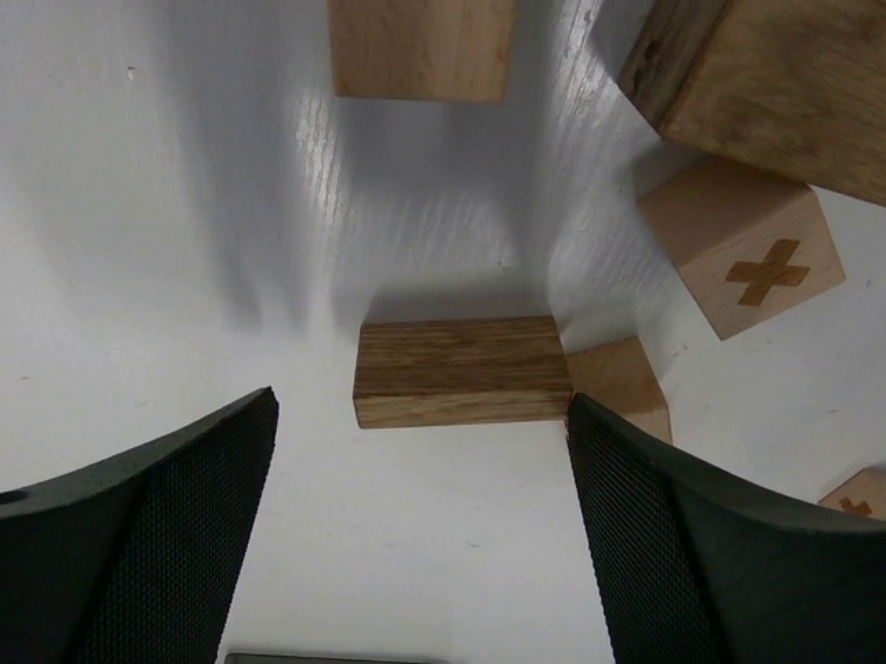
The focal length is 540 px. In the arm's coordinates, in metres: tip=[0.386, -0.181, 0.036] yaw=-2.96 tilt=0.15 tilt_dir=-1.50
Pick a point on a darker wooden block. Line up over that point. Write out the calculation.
Darker wooden block: at (457, 372)
Going straight down, the gripper lands at: (419, 399)
Error right in the picture ~ 0.010 m
Error up in the picture ~ 0.005 m
Picture right, in the arm's axes = (cos(yaw), sin(yaw)) = (cos(-2.96), sin(-2.96)) = (-0.984, -0.181)
Picture up, in the arm's axes = (-sin(yaw), cos(yaw)) = (0.181, -0.984)
Move = error right * picture right + error up * picture up = 0.010 * (-0.984, -0.181) + 0.005 * (0.181, -0.984) = (-0.009, -0.007) m
New position = tip + move = (0.386, -0.181) + (-0.009, -0.007) = (0.377, -0.188) m
Length of the move = sqrt((-0.009)**2 + (-0.007)**2) = 0.011 m
Lined up to begin with (within 0.02 m)? 0.011 < 0.02, so yes
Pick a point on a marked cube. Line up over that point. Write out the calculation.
Marked cube: at (742, 231)
Going straight down, the gripper lands at: (419, 399)
Error right in the picture ~ 0.069 m
Error up in the picture ~ 0.054 m
Picture right, in the arm's axes = (cos(yaw), sin(yaw)) = (cos(-2.96), sin(-2.96)) = (-0.984, -0.181)
Picture up, in the arm's axes = (-sin(yaw), cos(yaw)) = (0.181, -0.984)
Move = error right * picture right + error up * picture up = 0.069 * (-0.984, -0.181) + 0.054 * (0.181, -0.984) = (-0.058, -0.066) m
New position = tip + move = (0.386, -0.181) + (-0.058, -0.066) = (0.328, -0.247) m
Length of the move = sqrt((-0.058)**2 + (-0.066)**2) = 0.088 m
Lined up to begin with (within 0.02 m)? 0.088 >= 0.02, so no
